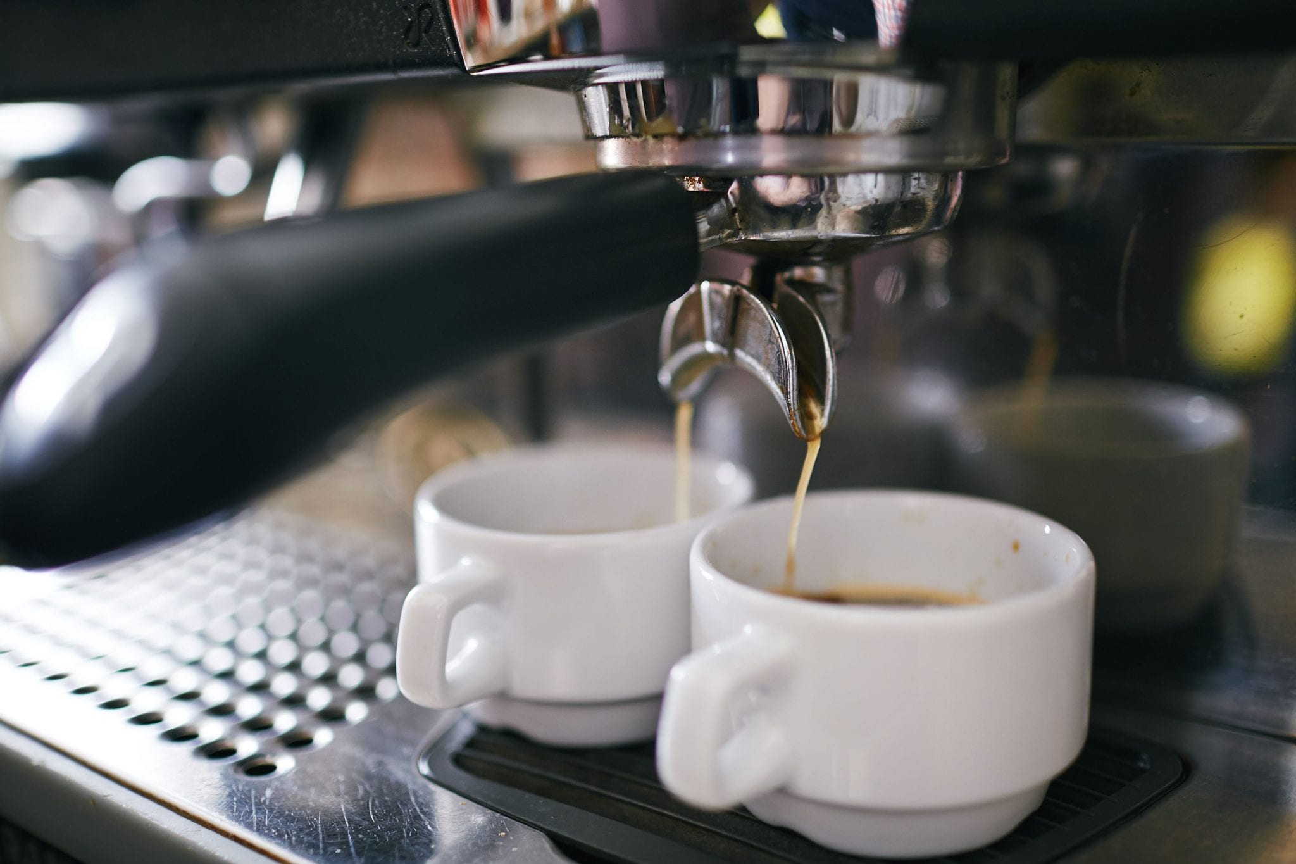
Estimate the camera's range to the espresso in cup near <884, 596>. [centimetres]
33.2cm

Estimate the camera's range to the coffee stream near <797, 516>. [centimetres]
31.9cm

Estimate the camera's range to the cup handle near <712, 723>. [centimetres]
26.3cm

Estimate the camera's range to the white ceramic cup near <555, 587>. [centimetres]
31.7cm

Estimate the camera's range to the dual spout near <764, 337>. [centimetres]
29.0cm

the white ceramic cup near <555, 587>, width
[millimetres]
67mm

